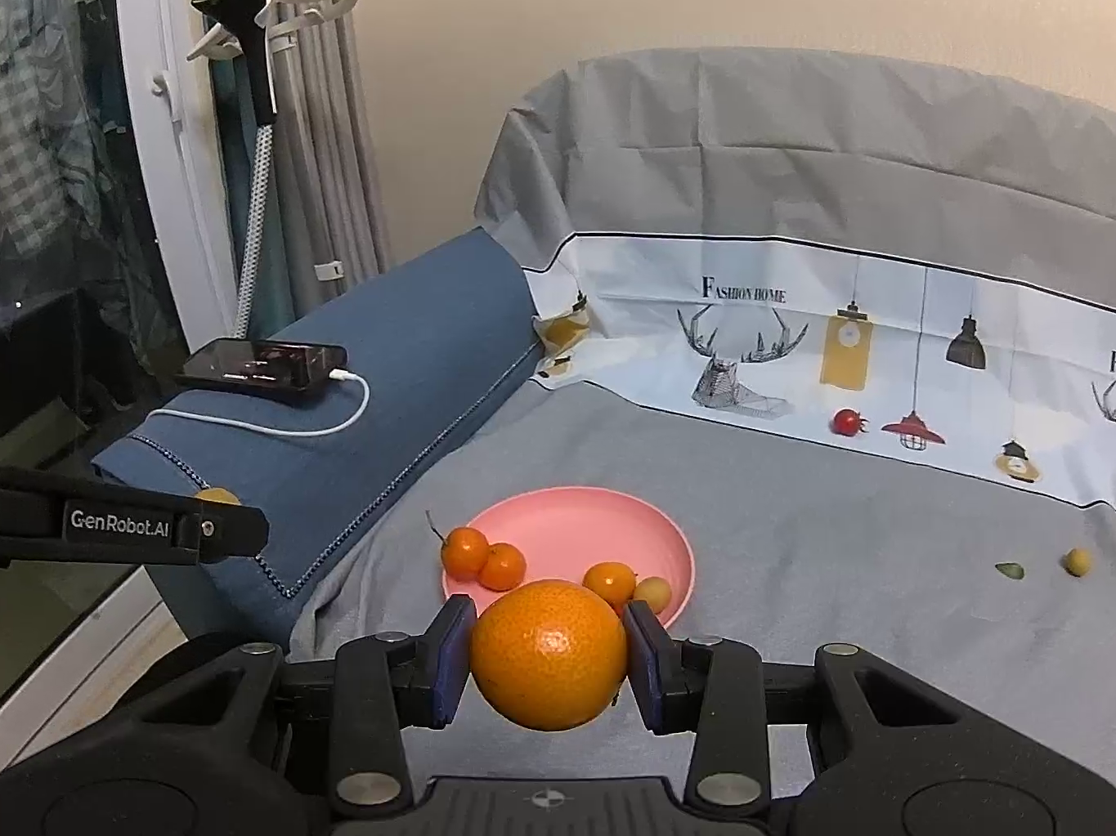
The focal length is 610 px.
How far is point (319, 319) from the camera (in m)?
0.60
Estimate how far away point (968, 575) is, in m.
0.45
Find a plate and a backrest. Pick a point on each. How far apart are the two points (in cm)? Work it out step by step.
Plate: pixel (580, 525), depth ≈ 53.9 cm
Backrest: pixel (841, 191), depth ≈ 65.2 cm
Offset in the image plane ≈ 52.3 cm
Depth offset = 65.2 − 53.9 = 11.3 cm
Total distance = √(offset in the image plane² + depth offset²) = √(52.3² + 11.3²) = 53.5 cm
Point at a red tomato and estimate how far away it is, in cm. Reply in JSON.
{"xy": [848, 422], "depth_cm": 63.1}
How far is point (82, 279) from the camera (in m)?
1.27
